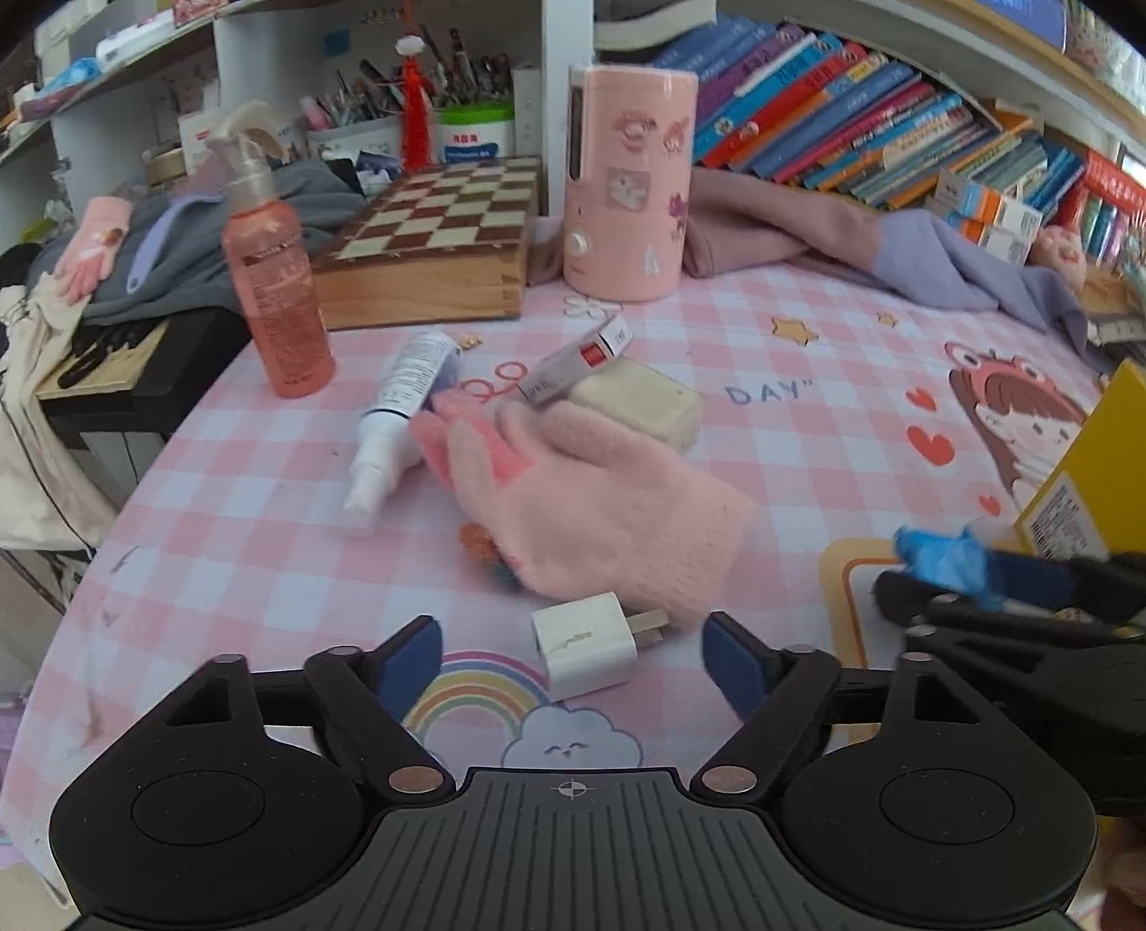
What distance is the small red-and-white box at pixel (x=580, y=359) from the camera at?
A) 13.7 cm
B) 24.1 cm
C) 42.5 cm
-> B
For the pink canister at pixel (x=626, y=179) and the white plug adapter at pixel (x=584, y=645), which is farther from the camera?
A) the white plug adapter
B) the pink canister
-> B
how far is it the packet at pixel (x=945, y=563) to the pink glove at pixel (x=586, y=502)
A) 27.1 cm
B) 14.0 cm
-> B
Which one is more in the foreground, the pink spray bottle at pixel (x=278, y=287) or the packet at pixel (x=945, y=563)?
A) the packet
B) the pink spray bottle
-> A
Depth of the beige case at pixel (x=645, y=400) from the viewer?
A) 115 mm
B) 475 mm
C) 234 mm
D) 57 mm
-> C
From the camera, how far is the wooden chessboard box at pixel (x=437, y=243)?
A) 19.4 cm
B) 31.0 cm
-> B
